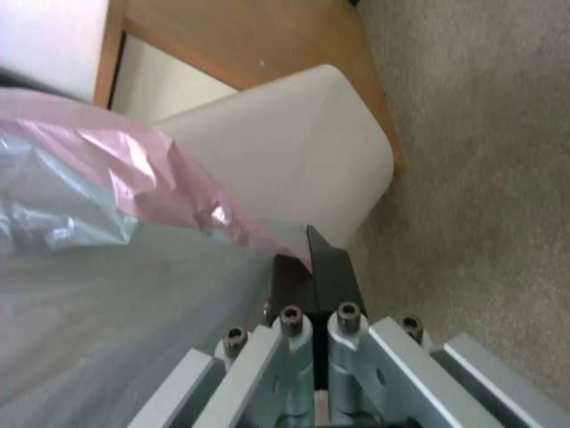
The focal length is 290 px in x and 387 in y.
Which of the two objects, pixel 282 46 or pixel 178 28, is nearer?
pixel 178 28

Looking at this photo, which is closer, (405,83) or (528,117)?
(528,117)

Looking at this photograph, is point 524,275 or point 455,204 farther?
point 455,204

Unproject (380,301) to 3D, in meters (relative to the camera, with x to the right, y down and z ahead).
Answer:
(0.165, 0.115, 0.493)

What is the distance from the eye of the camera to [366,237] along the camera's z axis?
529 millimetres

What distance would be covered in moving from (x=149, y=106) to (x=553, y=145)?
1.510 ft

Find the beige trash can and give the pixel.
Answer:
(297, 166)

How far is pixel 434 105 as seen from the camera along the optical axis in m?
0.454

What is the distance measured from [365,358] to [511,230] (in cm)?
37.8

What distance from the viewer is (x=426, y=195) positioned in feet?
1.460

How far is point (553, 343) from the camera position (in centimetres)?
31.8

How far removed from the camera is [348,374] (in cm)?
9.0

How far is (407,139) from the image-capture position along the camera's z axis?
1.587 feet

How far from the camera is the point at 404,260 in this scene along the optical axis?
46.4 centimetres

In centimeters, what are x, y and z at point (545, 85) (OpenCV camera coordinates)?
(31.8, -11.5, 34.5)

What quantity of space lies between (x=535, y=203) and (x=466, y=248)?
86 millimetres

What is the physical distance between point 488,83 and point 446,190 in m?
0.122

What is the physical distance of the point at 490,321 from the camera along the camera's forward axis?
14.41 inches
